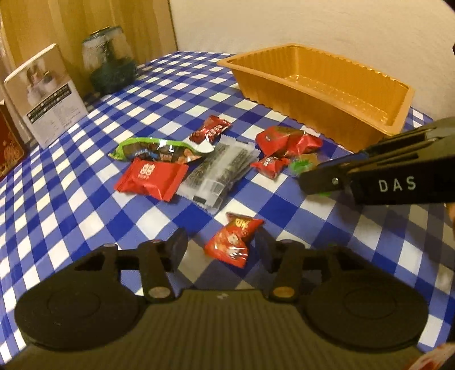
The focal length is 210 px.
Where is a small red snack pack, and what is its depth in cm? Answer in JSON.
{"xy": [158, 180], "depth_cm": 19.9}
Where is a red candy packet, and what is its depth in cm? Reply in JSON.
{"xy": [277, 140], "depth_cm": 21.1}
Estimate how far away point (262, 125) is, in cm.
27.6
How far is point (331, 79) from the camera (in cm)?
33.9
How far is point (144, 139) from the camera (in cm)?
22.4
